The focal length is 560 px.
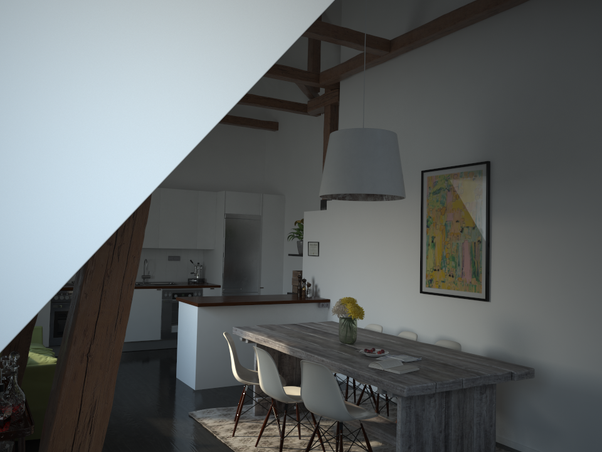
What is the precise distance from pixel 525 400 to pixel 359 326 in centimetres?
216

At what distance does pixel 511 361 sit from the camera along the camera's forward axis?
14.7ft

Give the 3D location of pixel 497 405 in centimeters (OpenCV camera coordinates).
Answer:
(161, 146, 457)

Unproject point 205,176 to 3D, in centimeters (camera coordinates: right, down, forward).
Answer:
(-158, -83, 918)

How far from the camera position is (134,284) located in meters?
1.68

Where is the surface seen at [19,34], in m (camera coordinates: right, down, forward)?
(-0.53, -0.36, 1.04)

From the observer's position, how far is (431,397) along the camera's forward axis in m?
3.49

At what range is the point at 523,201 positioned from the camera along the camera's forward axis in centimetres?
443

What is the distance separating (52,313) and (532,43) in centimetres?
638

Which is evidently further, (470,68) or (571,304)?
(470,68)

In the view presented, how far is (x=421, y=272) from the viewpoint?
5.35m

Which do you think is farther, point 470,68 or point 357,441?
point 470,68

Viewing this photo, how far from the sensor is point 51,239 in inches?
41.9

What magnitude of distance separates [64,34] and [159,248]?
7914 millimetres

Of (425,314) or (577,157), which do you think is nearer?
(577,157)

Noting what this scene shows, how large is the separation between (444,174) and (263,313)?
257cm

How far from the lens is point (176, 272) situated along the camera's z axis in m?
8.90

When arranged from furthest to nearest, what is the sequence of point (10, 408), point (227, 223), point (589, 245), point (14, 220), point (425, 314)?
point (227, 223) > point (425, 314) > point (589, 245) > point (10, 408) > point (14, 220)

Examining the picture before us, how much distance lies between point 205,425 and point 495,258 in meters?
2.81

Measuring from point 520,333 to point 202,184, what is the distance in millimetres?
6002

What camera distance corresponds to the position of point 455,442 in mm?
3594

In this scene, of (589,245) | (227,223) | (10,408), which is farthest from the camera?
(227,223)

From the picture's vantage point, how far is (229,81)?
1260 millimetres
